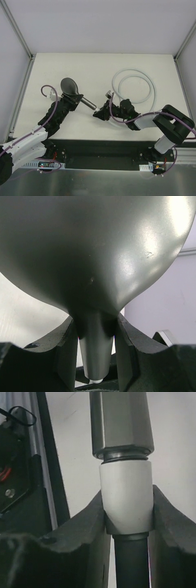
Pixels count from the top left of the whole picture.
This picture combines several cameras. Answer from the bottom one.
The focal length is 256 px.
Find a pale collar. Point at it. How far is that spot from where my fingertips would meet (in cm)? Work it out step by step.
Where the fingertips would meet: pixel (129, 488), depth ≈ 14.9 cm
Pale collar: pixel (127, 491), depth ≈ 10.4 cm
Forward = object depth - fingertip depth = 10.4 - 14.9 = -4.5 cm
Right of the fingertips ≈ -0.1 cm
Down from the fingertips ≈ -0.4 cm
Total distance = sqrt(forward^2 + right^2 + down^2) = sqrt((-4.5)^2 + (-0.1)^2 + (-0.4)^2) = 4.5 cm
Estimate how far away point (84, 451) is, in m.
0.334
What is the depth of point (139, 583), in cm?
10.2
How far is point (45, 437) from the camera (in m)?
0.414
